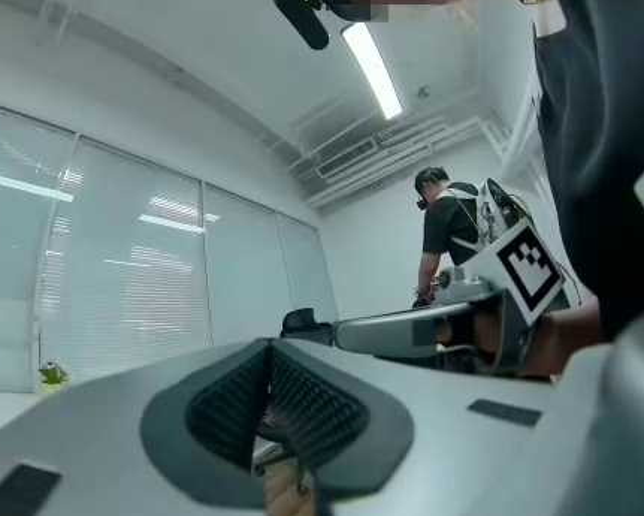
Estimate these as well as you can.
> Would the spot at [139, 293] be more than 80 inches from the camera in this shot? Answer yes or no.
No.
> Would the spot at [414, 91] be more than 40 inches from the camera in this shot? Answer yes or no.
Yes.
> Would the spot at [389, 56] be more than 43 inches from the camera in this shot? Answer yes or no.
Yes.
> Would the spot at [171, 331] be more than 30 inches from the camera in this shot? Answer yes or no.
Yes.
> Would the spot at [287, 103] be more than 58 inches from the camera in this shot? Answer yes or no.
Yes.
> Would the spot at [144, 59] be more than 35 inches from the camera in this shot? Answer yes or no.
Yes.
